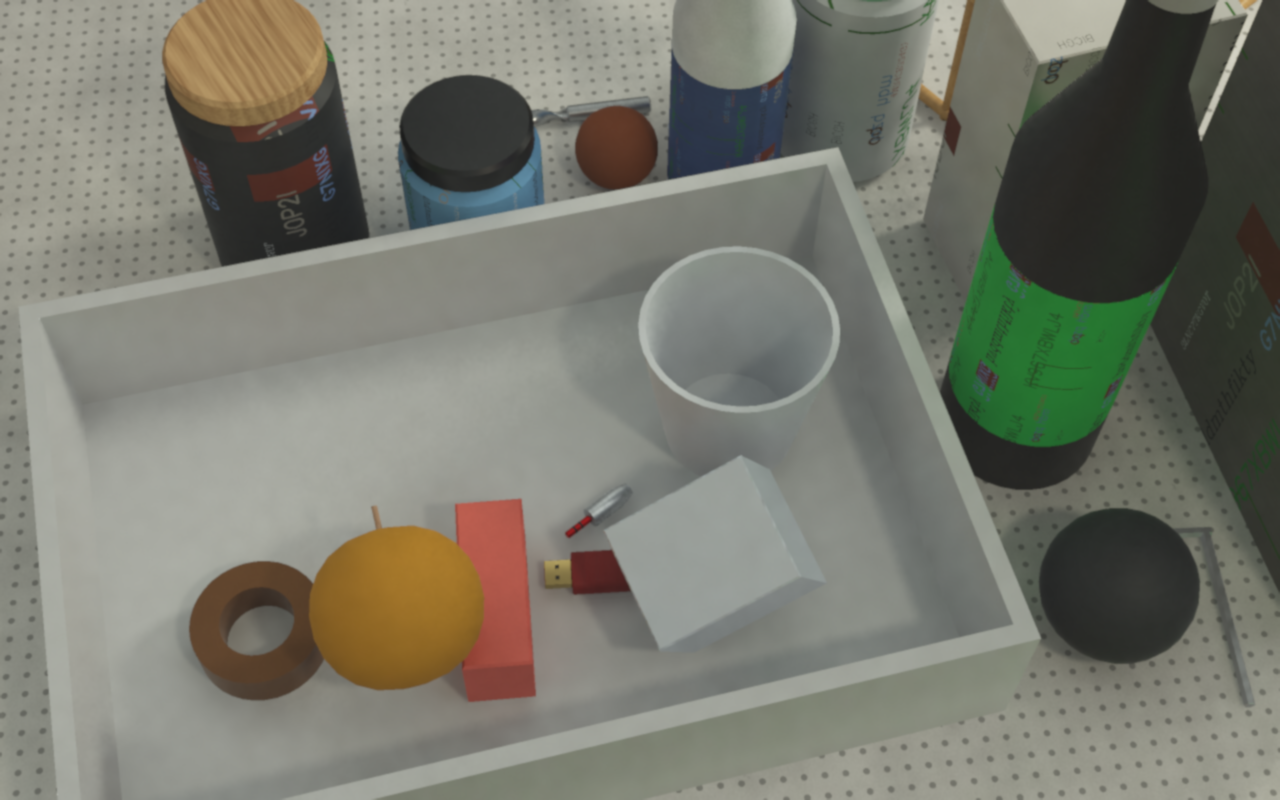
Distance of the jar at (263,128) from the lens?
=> 743mm
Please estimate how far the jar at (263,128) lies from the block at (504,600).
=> 229mm
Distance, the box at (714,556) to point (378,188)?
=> 307mm
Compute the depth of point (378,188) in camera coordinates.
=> 891mm
